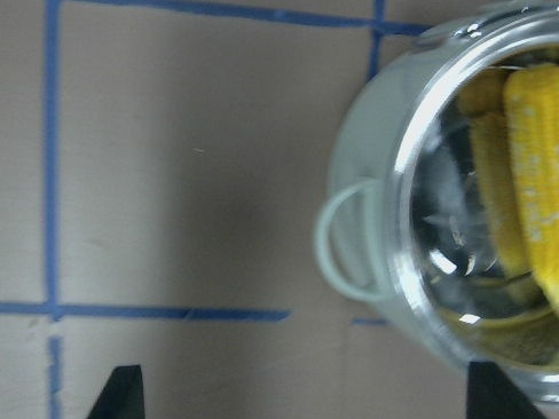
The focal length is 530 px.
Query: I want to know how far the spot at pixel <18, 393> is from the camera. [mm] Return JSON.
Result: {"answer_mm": 458}
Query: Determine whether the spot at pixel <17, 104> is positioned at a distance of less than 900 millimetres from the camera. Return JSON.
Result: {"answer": true}
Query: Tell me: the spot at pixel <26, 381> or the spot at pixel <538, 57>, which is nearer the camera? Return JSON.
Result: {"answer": "spot at pixel <538, 57>"}
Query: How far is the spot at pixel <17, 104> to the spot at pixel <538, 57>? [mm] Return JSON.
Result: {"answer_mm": 383}
